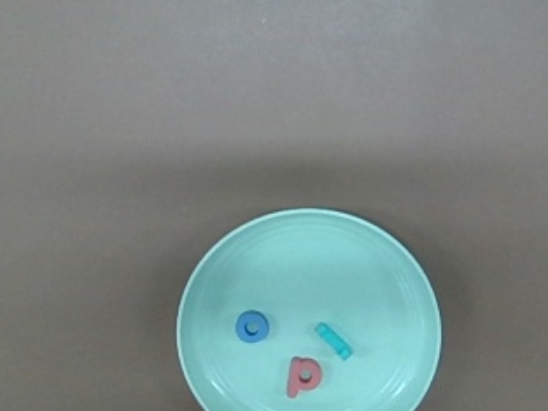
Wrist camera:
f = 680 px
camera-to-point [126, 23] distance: 502 mm
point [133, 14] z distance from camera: 501 mm
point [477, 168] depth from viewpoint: 509 mm
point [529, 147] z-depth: 503 mm
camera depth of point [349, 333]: 533 mm
